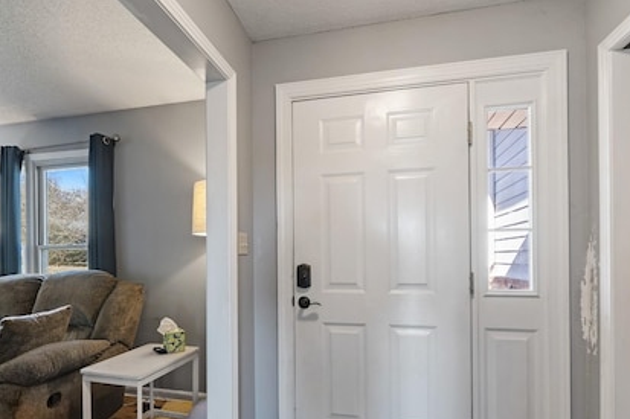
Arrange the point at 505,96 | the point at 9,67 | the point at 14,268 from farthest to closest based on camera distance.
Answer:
the point at 14,268
the point at 9,67
the point at 505,96

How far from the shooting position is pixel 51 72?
253 centimetres

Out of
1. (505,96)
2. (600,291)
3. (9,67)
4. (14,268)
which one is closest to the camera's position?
(600,291)

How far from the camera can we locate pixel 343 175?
76.8 inches

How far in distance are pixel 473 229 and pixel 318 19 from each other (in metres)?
1.32

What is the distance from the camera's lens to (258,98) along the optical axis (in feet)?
6.78

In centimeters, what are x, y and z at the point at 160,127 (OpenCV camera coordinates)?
(-131, -67, 311)

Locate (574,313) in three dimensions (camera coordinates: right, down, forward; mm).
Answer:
(1186, 487, 1642)

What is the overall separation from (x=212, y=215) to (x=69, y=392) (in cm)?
140

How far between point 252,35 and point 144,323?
239cm

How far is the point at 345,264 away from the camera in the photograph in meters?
1.90

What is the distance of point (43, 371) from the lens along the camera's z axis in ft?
5.62

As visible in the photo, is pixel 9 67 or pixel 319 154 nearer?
pixel 319 154

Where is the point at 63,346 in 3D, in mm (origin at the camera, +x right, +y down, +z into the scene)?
(-1429, 786, 1923)

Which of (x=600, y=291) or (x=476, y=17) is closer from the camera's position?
(x=600, y=291)

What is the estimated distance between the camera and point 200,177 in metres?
2.99

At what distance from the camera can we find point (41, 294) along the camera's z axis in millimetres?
2554

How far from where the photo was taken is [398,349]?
1794mm

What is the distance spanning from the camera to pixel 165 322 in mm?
2186

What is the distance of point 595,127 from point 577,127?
10cm

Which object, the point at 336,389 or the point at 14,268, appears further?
the point at 14,268

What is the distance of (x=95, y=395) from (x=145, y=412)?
427 mm

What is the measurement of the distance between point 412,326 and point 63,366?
6.18ft
